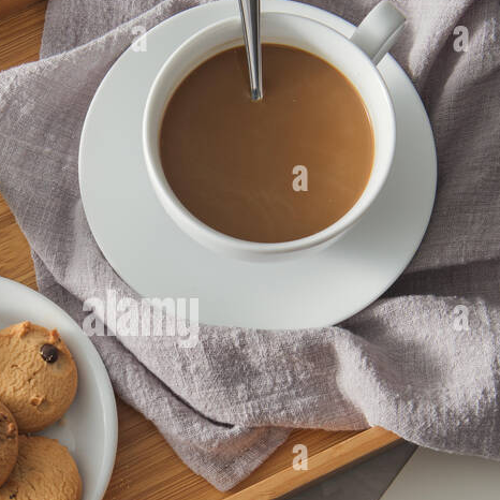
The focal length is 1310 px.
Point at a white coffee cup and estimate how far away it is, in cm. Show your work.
Pixel: (317, 44)
Endpoints: (160, 203), (403, 24)
Size in pixels = √((403 - 160)² + (203 - 24)²) = 302 px
Actual size ≈ 12.1 cm
Distance from the camera = focal length · actual size / size in pixels = 1310 · 12.1 / 302 = 52.5 cm
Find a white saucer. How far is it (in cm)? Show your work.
Pixel: (229, 277)
Endpoints: (78, 153), (415, 251)
Size in pixels = √((415 - 78)² + (251 - 153)²) = 351 px
Actual size ≈ 15.0 cm
Distance from the camera = focal length · actual size / size in pixels = 1310 · 15.0 / 351 = 56.0 cm
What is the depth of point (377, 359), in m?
0.553
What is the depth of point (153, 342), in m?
0.564
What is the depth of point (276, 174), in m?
0.531
